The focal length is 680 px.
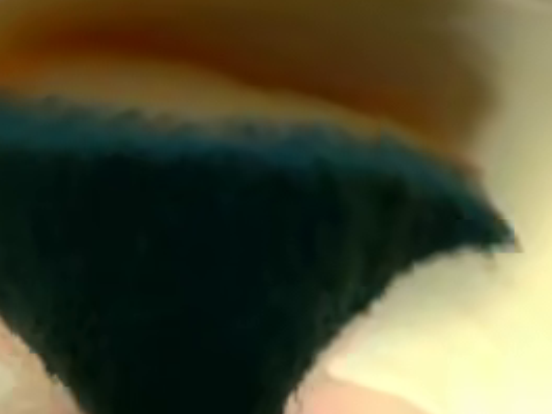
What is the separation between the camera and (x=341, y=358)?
103mm

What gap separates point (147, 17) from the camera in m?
0.07

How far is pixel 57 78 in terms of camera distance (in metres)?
0.07

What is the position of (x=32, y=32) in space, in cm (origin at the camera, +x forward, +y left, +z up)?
(7.4, 2.8, 2.0)

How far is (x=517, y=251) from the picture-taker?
0.330ft

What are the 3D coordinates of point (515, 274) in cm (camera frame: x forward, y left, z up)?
(10.2, -3.4, -1.0)

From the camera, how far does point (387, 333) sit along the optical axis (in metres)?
0.10

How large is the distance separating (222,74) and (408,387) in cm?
5.8

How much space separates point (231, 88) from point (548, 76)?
4.0 cm

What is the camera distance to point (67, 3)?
7.3 centimetres

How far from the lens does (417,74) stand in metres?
0.09

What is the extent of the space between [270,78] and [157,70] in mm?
14

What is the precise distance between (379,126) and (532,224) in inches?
1.13

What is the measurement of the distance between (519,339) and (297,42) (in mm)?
58

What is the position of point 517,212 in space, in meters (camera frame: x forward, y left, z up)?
(0.098, -0.033, -0.001)

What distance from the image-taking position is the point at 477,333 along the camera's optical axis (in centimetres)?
10.6

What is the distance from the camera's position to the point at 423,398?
4.35 inches
